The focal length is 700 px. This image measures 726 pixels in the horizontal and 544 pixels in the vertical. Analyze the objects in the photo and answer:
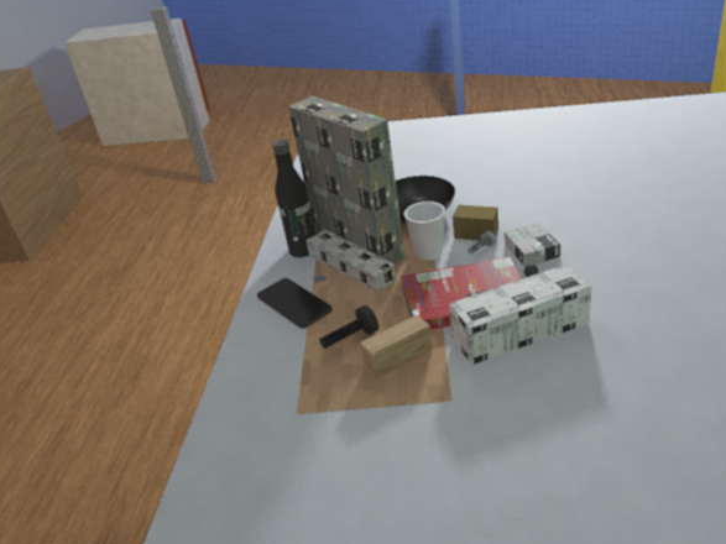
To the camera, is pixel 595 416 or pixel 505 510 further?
pixel 595 416

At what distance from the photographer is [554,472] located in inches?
34.93

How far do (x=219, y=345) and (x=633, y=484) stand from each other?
72.76 inches

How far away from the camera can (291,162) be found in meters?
1.294

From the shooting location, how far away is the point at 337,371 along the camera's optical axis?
109.8 centimetres

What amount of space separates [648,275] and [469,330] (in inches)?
14.74

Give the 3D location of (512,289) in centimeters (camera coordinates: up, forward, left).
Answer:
(-2.8, 108.8, -23.1)

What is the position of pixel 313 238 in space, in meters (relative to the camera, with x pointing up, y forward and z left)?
(0.066, 1.367, 0.096)

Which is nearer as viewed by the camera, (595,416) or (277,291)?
(595,416)

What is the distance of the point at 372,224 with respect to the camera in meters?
1.256

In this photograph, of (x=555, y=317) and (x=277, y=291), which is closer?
(x=555, y=317)

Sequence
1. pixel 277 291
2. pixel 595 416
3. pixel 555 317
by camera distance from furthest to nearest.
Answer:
pixel 277 291 > pixel 555 317 > pixel 595 416

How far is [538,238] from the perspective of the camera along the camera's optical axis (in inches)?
50.33

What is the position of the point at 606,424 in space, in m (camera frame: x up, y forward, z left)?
(-0.205, 0.940, -0.327)

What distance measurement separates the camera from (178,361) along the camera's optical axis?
96.83 inches

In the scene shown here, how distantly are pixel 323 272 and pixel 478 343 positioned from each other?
389mm

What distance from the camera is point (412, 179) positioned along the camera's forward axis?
4.920 feet

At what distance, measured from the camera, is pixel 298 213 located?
4.365 feet

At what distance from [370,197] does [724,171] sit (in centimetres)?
75.8

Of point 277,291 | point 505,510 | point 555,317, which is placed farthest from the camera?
point 277,291

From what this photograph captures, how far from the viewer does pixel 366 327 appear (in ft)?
3.772

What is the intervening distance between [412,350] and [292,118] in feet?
1.636

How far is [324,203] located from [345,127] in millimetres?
207
